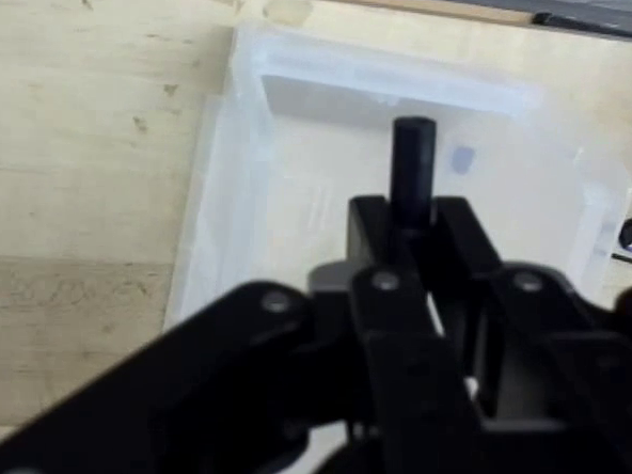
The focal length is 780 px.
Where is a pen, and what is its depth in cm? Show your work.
Position in the image: (413, 154)
Endpoints: (409, 234), (415, 117)
Span in pixels = sqrt((415 - 409)^2 + (234 - 117)^2) = 117 px
Physical span ≈ 2.6 cm
Depth = focal length * physical span / span in pixels = 780 * 2.6 / 117 = 17.3 cm
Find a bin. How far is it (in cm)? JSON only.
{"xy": [321, 154], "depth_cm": 38.6}
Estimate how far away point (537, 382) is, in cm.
10.6
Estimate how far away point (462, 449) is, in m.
0.083
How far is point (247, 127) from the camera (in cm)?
25.7
